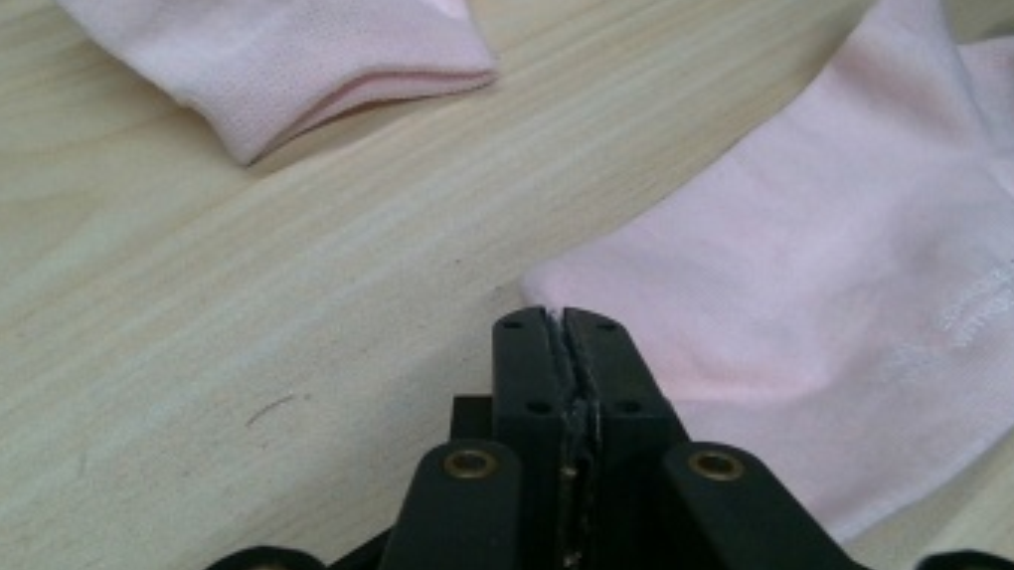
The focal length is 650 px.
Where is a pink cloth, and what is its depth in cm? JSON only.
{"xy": [860, 293], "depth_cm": 11.9}
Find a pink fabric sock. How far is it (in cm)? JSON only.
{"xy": [272, 49], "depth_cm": 13.0}
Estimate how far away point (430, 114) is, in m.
0.147
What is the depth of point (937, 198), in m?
0.133
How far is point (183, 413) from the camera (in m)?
0.115
